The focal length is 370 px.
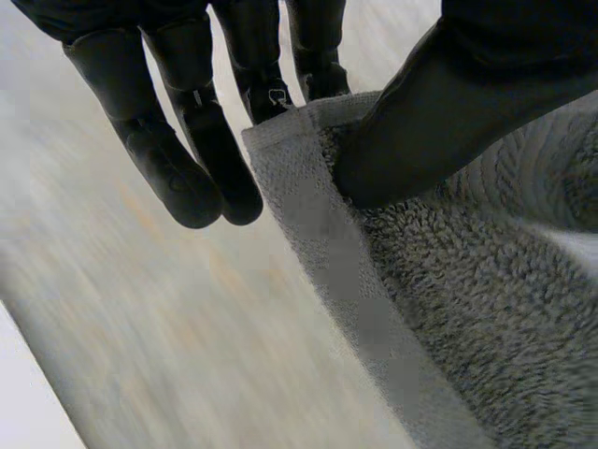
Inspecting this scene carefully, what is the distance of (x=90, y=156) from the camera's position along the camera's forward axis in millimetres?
565

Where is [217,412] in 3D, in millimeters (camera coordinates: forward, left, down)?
(472, 107, 240)

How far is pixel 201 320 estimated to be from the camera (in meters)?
0.50

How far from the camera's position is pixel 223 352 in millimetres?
488

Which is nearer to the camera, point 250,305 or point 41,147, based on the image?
point 250,305

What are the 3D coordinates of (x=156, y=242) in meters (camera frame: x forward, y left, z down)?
(0.530, 0.208, 0.022)

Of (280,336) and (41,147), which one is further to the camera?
(41,147)

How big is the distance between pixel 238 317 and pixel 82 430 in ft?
0.83

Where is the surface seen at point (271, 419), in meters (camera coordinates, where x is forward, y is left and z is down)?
(0.466, 0.036, 0.245)

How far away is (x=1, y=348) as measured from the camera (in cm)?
50.0

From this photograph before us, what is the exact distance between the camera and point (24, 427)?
0.47 meters

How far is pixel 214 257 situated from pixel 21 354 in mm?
297

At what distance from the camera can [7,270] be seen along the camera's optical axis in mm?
537

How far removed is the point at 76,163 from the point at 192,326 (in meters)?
0.32

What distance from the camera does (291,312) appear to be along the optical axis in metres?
0.49

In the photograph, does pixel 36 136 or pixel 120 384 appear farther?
pixel 36 136

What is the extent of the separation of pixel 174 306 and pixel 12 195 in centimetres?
31.9

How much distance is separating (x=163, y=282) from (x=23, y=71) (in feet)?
1.44

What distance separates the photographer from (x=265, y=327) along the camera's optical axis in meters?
0.49

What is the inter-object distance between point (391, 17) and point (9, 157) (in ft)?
2.12

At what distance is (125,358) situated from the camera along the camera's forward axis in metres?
0.50
